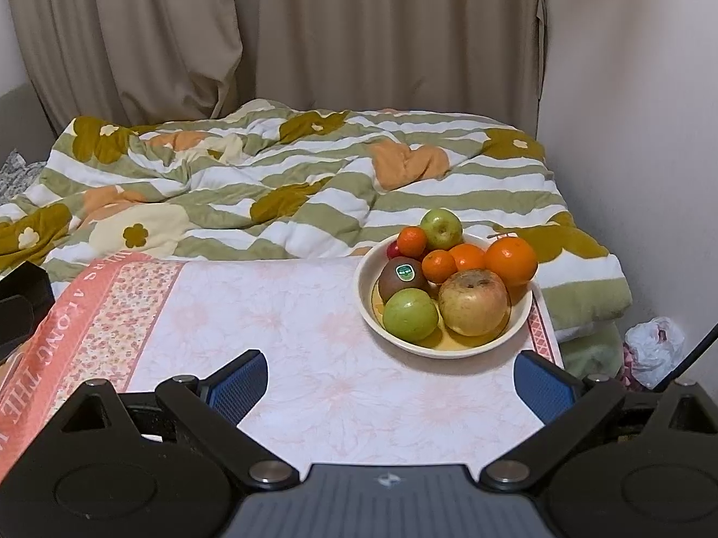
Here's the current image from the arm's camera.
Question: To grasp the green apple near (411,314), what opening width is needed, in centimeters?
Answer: It's about 5.6 cm across.

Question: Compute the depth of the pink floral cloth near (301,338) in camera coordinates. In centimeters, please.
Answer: I'd estimate 43.7 cm.

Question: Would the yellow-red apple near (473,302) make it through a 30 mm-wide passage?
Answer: No

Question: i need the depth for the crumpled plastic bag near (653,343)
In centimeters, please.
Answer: It's about 72.0 cm away.

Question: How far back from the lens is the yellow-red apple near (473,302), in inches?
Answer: 15.4 in, roughly.

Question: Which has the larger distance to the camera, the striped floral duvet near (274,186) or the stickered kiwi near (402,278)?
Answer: The more distant is the striped floral duvet.

